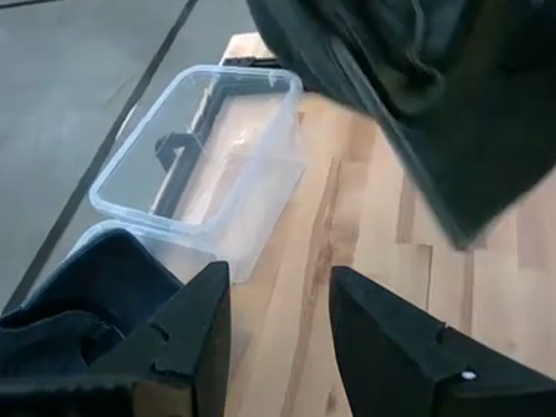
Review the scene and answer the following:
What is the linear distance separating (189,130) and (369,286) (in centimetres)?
68.0

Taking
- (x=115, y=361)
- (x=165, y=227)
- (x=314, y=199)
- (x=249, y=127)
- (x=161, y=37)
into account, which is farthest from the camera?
(x=161, y=37)

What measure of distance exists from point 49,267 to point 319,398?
1.654 meters

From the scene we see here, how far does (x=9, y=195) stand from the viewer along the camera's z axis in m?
2.188

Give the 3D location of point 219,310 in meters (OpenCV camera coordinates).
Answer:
(-0.010, 0.017, 0.081)

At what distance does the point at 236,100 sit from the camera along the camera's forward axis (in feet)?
2.667

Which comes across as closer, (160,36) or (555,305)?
(555,305)

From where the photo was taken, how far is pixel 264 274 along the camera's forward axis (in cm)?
59.8

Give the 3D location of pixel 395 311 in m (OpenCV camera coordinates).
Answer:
(0.020, 0.017, 0.082)

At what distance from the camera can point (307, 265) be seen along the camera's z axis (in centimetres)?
59.1

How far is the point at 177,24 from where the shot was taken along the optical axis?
2.789m

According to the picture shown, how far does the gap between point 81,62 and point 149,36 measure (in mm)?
446

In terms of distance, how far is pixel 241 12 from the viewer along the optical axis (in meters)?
2.707

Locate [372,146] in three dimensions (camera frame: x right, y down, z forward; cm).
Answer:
(13.1, -8.8, 68.3)

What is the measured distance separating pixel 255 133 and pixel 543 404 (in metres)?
0.724

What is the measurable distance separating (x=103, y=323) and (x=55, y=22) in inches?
135.13

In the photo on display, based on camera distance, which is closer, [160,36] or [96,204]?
[96,204]

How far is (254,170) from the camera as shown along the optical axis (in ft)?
1.695

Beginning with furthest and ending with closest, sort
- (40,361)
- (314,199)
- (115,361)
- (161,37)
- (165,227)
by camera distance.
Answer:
(161,37) > (314,199) > (165,227) > (40,361) > (115,361)

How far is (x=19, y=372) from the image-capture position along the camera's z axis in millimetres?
386

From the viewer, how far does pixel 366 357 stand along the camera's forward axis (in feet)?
0.277

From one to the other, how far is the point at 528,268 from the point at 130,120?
6.959 ft

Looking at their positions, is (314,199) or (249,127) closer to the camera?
(314,199)
